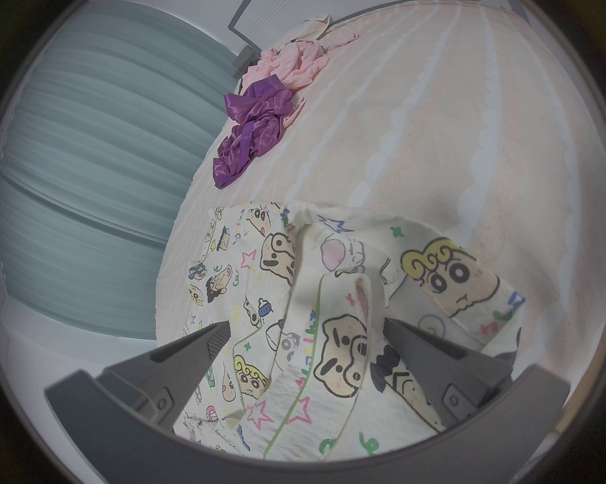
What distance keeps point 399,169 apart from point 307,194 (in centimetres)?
8.8

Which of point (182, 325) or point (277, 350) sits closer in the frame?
point (277, 350)

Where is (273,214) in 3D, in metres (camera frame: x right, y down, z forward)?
(-0.030, -0.031, 0.173)

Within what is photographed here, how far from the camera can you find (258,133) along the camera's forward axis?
25.4 cm

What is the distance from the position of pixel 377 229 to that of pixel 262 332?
0.134 metres

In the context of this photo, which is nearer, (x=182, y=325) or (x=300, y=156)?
(x=300, y=156)

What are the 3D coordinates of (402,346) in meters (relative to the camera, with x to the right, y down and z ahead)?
(0.050, 0.051, 0.064)

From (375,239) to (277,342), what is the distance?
116 mm

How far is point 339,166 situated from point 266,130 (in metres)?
0.173

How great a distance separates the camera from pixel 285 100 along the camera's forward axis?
21.6 centimetres

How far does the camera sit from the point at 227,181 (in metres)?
0.323

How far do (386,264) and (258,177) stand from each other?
0.226 metres

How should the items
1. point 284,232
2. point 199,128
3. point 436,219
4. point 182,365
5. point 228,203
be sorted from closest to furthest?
point 182,365 → point 436,219 → point 284,232 → point 228,203 → point 199,128

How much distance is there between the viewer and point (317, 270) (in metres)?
0.122

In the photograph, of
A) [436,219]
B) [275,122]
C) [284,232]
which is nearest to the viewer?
[436,219]

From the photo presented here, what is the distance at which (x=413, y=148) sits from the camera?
0.101 meters

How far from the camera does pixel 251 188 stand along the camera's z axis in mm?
248

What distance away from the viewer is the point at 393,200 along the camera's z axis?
0.105m

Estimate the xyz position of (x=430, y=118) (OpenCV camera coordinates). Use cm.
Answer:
(10.9, -10.5, 9.4)

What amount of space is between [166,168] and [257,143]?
1324 millimetres

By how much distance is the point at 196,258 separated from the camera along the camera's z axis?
0.352 meters

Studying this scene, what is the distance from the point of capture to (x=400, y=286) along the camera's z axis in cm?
8.4
